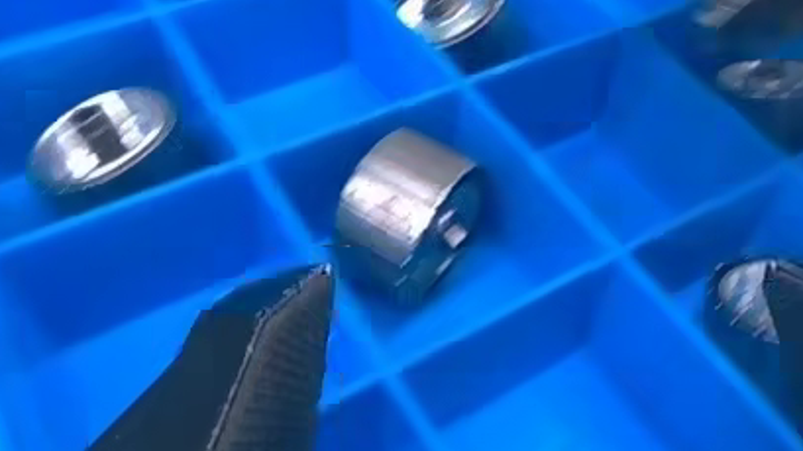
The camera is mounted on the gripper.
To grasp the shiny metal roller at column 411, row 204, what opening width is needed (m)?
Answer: 0.029 m
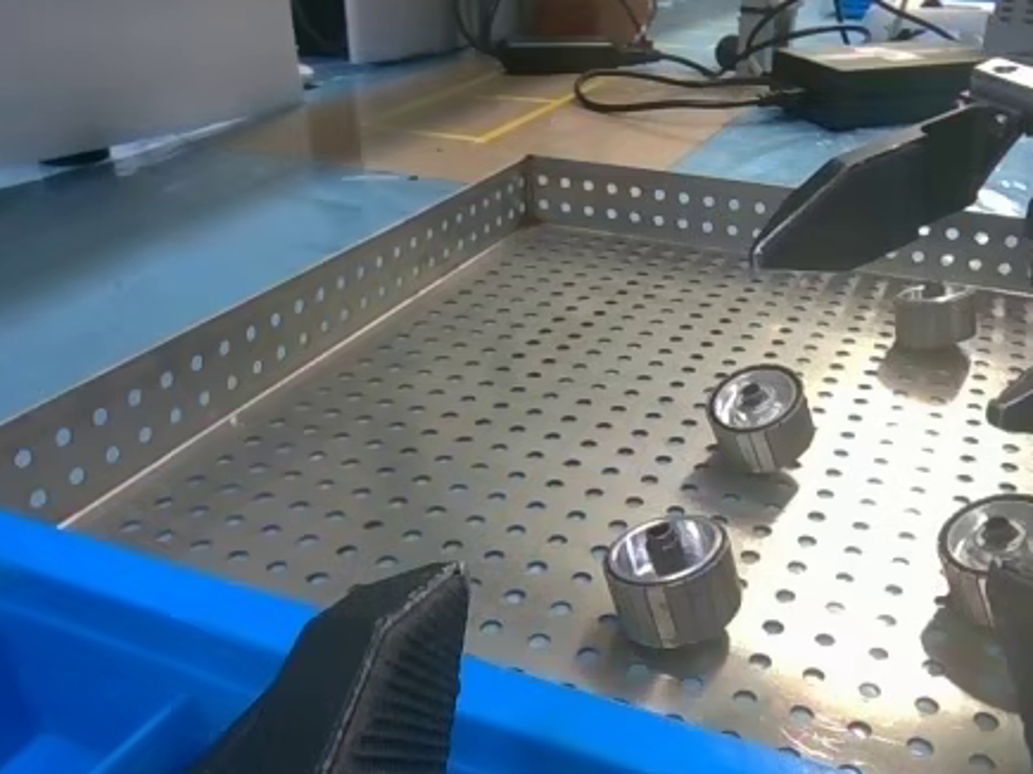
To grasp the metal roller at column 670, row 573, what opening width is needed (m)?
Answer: 0.036 m
